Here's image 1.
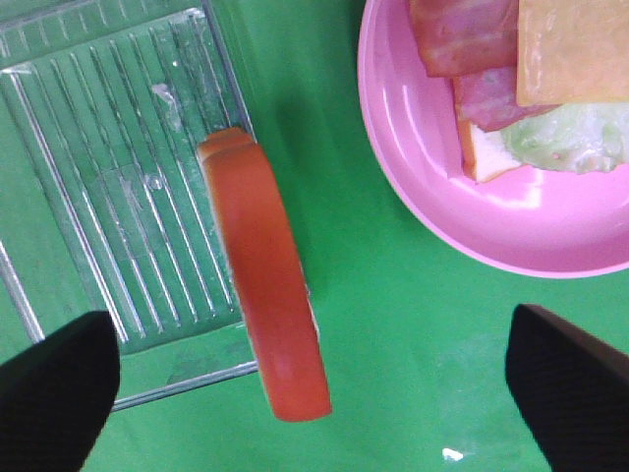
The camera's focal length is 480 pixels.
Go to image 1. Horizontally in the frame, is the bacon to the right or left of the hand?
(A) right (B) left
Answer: (A)
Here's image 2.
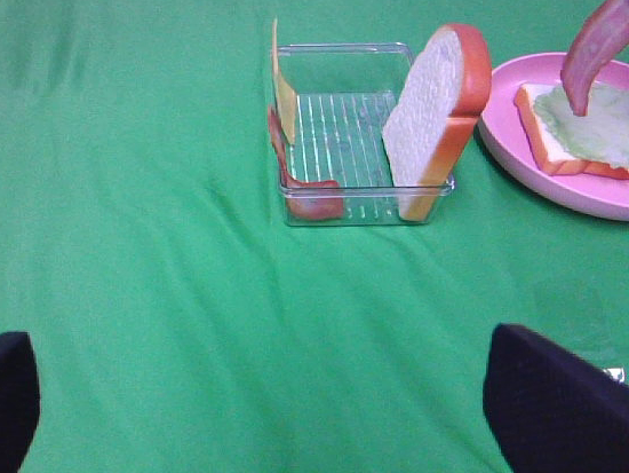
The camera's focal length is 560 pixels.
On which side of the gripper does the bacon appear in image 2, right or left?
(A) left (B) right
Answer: (B)
